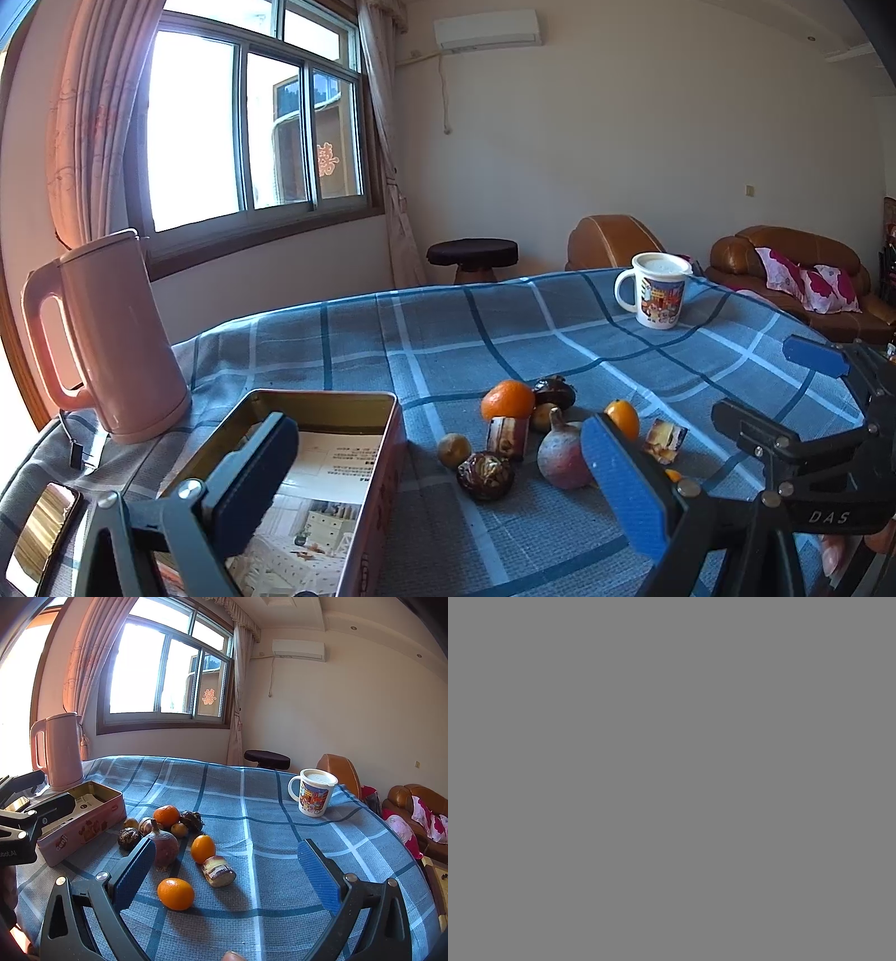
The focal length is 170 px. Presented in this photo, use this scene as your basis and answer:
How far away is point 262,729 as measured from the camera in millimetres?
2433

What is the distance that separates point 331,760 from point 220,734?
150.7 centimetres

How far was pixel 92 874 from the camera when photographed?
15.6cm

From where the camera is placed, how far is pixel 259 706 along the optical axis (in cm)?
235.4

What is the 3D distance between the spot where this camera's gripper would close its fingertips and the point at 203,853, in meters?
0.10

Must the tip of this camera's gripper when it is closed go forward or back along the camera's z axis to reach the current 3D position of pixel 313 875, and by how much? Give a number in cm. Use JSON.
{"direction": "back", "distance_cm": 4.6}

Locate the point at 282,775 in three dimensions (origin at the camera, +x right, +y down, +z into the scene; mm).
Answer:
(168, -44, 486)

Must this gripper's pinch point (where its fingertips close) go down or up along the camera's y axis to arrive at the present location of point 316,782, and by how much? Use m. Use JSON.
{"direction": "up", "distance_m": 0.052}

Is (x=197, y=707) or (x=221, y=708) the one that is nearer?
(x=197, y=707)

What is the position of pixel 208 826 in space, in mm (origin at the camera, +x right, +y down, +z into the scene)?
(-30, 68, 310)

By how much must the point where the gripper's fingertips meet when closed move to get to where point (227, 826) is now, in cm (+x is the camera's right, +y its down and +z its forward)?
(0.2, 3.1, 19.1)

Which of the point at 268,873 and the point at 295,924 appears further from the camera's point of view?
the point at 268,873

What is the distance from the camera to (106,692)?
880 millimetres

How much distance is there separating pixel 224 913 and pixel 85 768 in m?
0.64

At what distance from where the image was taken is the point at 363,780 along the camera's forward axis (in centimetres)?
181.8

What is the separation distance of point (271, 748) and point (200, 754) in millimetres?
1083

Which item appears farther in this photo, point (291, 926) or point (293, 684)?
point (293, 684)

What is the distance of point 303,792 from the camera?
0.38 m

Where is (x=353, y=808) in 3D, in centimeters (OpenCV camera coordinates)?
(31.3, 4.6, 33.6)

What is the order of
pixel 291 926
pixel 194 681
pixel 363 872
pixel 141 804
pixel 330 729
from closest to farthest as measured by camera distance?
pixel 291 926 → pixel 363 872 → pixel 141 804 → pixel 194 681 → pixel 330 729

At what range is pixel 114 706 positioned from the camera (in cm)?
104.5

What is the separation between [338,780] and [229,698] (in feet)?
6.03

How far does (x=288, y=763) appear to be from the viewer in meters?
1.98

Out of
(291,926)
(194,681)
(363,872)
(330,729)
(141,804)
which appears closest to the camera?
(291,926)

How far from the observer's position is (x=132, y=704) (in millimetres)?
1182

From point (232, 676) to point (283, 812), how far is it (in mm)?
2354

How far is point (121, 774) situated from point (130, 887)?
1.534 feet
